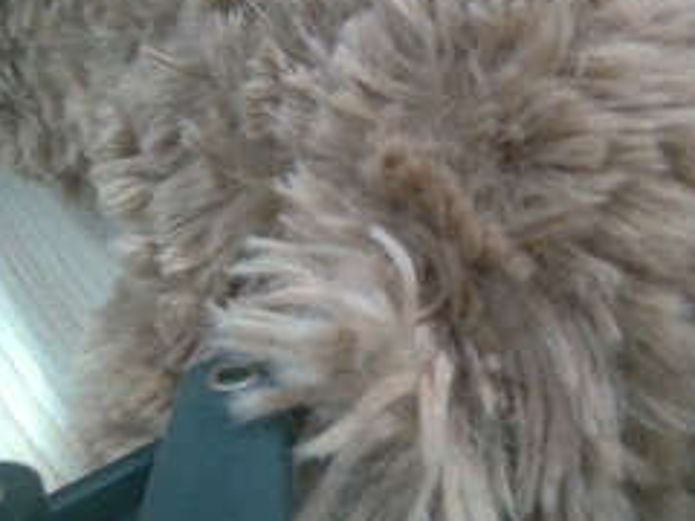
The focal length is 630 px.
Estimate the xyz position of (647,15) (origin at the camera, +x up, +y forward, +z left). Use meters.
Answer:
(0.027, 0.064, -0.033)

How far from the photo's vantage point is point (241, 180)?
9.0 cm

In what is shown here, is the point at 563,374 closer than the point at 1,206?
Yes

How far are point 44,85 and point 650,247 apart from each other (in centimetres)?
11.8

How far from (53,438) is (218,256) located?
87 mm

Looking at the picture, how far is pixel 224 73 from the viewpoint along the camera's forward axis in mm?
91

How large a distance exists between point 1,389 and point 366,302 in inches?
4.97

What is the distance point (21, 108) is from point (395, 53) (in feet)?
0.328

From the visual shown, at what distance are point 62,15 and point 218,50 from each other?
47 millimetres

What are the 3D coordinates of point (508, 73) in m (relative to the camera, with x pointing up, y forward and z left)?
(0.021, 0.067, -0.018)

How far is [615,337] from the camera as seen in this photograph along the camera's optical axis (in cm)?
6.0

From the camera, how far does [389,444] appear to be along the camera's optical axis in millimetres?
64

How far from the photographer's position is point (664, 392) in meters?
0.059

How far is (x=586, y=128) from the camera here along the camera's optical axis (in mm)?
63

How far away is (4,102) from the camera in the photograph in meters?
0.145

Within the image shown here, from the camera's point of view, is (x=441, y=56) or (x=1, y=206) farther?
(x=1, y=206)

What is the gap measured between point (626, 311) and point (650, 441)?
1.3cm

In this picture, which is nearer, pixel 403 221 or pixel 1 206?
pixel 403 221

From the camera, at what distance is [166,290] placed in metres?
0.096

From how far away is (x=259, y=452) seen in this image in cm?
6.4

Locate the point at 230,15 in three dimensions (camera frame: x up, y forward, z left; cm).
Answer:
(3.5, 9.1, 1.6)
